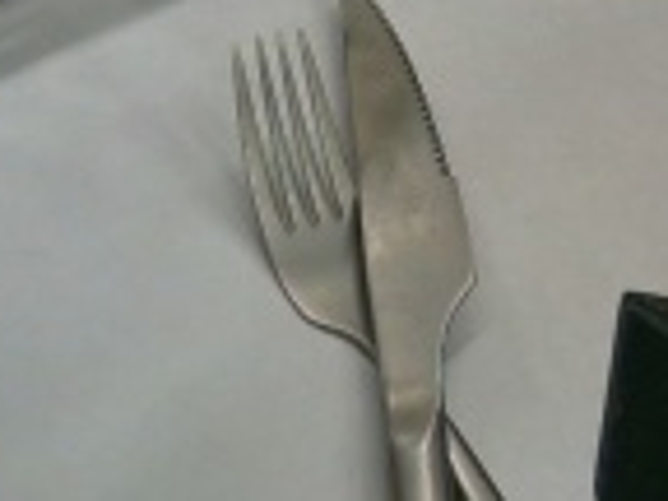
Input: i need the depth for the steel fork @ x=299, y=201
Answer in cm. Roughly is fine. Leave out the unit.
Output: 22
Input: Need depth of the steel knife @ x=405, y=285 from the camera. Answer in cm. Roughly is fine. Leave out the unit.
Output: 21
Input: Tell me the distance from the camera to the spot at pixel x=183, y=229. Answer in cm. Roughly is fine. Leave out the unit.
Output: 21
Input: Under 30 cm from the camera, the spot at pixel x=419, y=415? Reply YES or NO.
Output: YES
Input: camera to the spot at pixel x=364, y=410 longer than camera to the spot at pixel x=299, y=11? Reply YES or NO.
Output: NO
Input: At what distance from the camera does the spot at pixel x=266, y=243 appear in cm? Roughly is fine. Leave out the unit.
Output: 21
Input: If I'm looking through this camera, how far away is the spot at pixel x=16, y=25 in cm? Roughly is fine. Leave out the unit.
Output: 23
